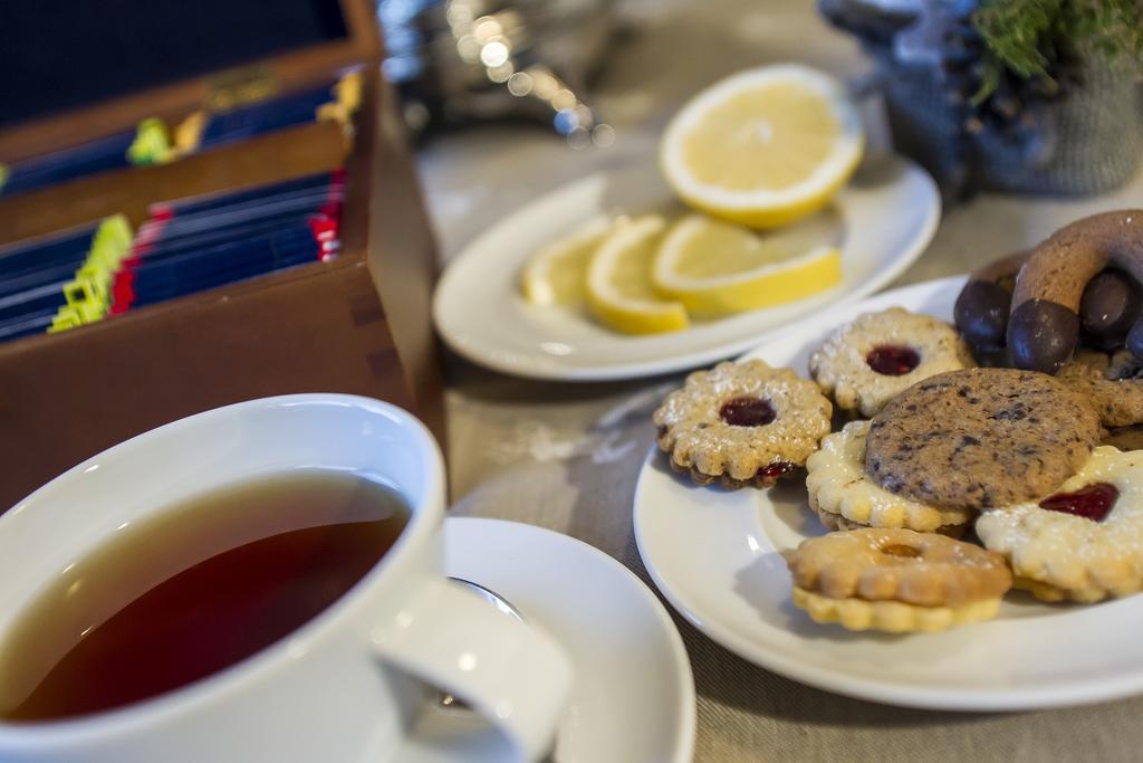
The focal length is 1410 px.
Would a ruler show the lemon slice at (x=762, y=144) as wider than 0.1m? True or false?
False.

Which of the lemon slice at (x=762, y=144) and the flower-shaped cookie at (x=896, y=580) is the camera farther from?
The lemon slice.

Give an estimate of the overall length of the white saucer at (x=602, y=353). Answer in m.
0.157m.

